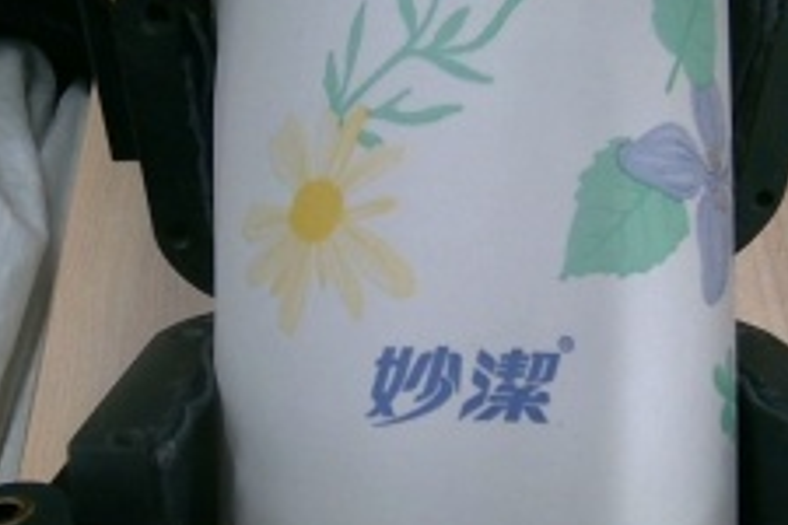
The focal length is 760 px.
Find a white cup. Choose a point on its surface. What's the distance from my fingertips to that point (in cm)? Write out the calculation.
Where the fingertips would meet: at (454, 369), depth ≈ 11.2 cm
White cup: at (474, 358), depth ≈ 6.2 cm
Ahead = object depth - fingertip depth = 6.2 - 11.2 = -5.0 cm
Right of the fingertips ≈ -0.2 cm
Down from the fingertips ≈ -0.4 cm
Distance = sqrt(ahead^2 + right^2 + down^2) = sqrt((-5.0)^2 + (-0.2)^2 + (-0.4)^2) = 5.0 cm
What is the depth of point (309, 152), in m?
0.067
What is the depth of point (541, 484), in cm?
6.2
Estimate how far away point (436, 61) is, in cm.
6.4
